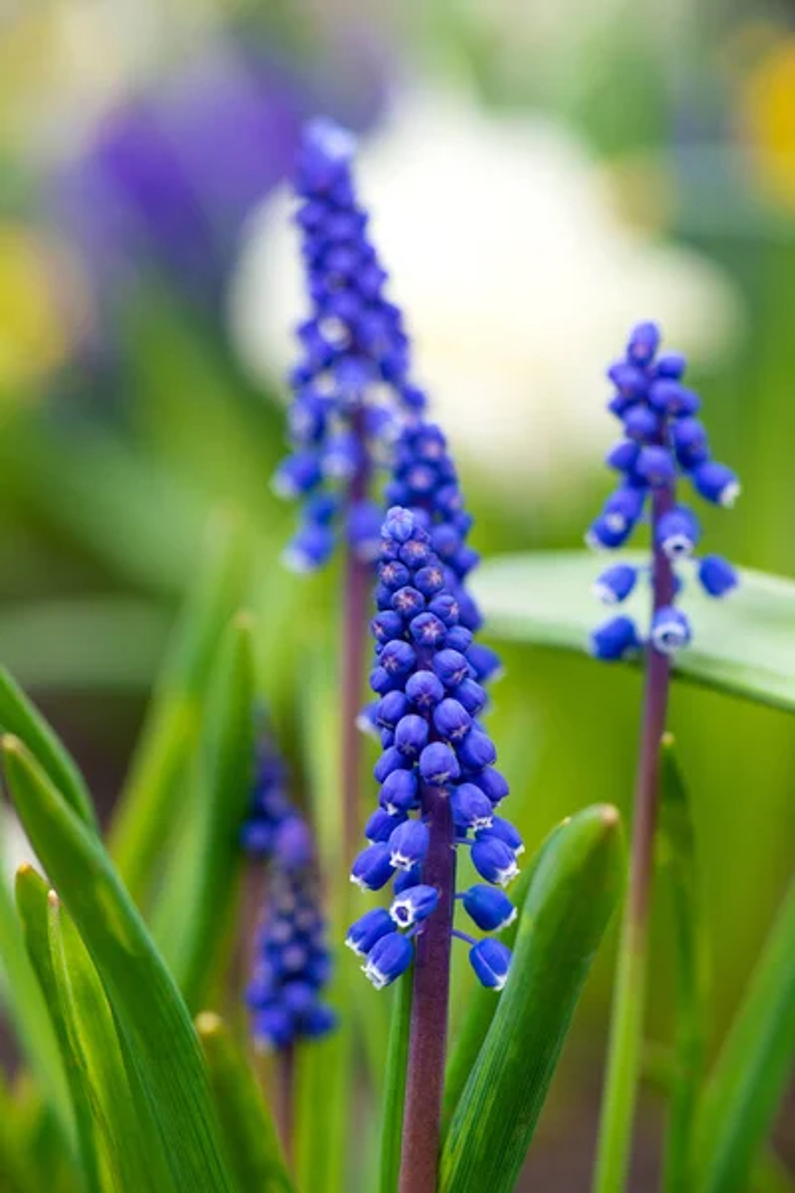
Question: Which is farther from the spot the photo was taken from, the curved green leaf at [175, 710] or the grape hyacinth flower spike at [676, 543]?
a) the curved green leaf b) the grape hyacinth flower spike
Answer: a

